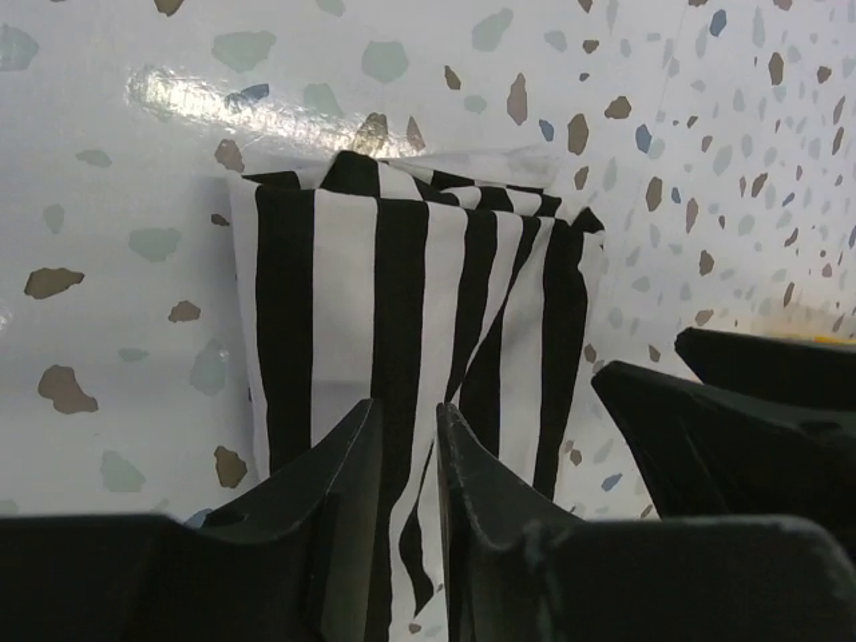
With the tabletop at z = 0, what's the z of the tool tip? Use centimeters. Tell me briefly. I'd estimate 7.4 centimetres.
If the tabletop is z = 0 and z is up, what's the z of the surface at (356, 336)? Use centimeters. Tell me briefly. Its height is 4.7 centimetres.
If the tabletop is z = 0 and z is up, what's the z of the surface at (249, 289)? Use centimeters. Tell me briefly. Its height is 2.9 centimetres.
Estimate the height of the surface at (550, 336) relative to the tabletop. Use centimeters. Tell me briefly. Its height is 2.5 centimetres.
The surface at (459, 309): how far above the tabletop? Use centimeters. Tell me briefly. It's 3.9 centimetres up.
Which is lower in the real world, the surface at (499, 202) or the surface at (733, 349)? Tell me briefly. It's the surface at (499, 202).
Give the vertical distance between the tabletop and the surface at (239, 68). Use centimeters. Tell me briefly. Its height is 0.0 centimetres.
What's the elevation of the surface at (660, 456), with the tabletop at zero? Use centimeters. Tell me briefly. Its height is 9.8 centimetres.
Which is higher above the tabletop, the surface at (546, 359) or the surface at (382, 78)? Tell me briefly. The surface at (546, 359) is higher.
